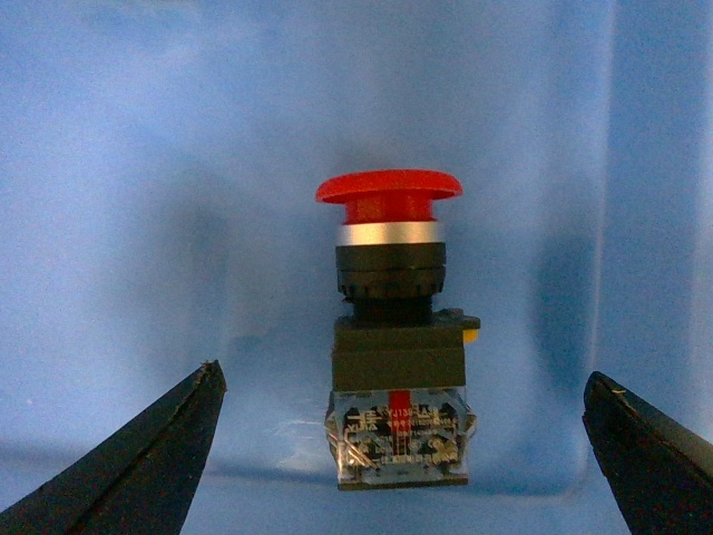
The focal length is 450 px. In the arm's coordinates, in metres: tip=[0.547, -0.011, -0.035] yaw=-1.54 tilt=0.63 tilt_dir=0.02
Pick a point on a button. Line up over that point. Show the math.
Button: pixel (393, 336)
Where the gripper would land: (393, 366)
Gap right in the image ≈ -0.001 m
Gap up in the image ≈ 0.007 m
Image right, in the arm's axes = (cos(yaw), sin(yaw)) = (cos(-1.54), sin(-1.54)) = (0.031, -1.000)
Image up, in the arm's axes = (-sin(yaw), cos(yaw)) = (1.000, 0.031)
Move = gap right · image right + gap up · image up = -0.001 · (0.031, -1.000) + 0.007 · (1.000, 0.031) = (0.007, 0.001) m
New position = tip + move = (0.547, -0.011) + (0.007, 0.001) = (0.554, -0.010) m
Distance to move = √(0.007² + 0.001²) = 0.007 m
Lined up to begin with (within 0.02 m)? 0.007 < 0.02, so yes
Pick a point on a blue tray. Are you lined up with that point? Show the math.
Blue tray: pixel (166, 167)
Where the gripper would land: (393, 366)
Gap right in the image ≈ -0.069 m
Gap up in the image ≈ 0.058 m
Image right, in the arm's axes = (cos(yaw), sin(yaw)) = (cos(-1.54), sin(-1.54)) = (0.031, -1.000)
Image up, in the arm's axes = (-sin(yaw), cos(yaw)) = (1.000, 0.031)
Move = gap right · image right + gap up · image up = -0.069 · (0.031, -1.000) + 0.058 · (1.000, 0.031) = (0.056, 0.071) m
New position = tip + move = (0.547, -0.011) + (0.056, 0.071) = (0.603, 0.060) m
Distance to move = √(0.056² + 0.071²) = 0.090 m
Lined up (within 0.02 m)? 0.090 ≥ 0.02, so no
